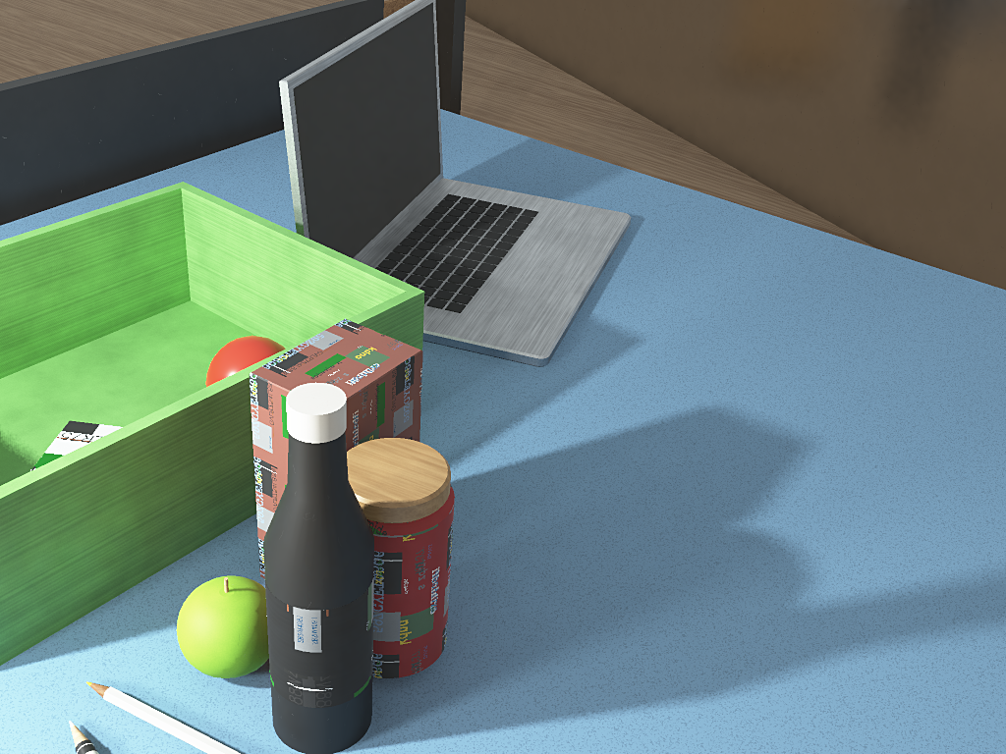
[request] Q: distance between the jar at 406,549 and the spot at 554,348? In centimeters, please. Digits only.
[reply] 44.1
[request] How much farther from the camera is the spot at 810,268 than the jar at 406,549? In centimeters, please. Digits only.
[reply] 61.3
[request] What distance is there between the laptop at 425,221 and the spot at 810,268? In centimeters, please. Digits only.
[reply] 42.8
[request] please estimate depth for the spot at 606,214
In centimeters, please. Digits only.
[reply] 135.2
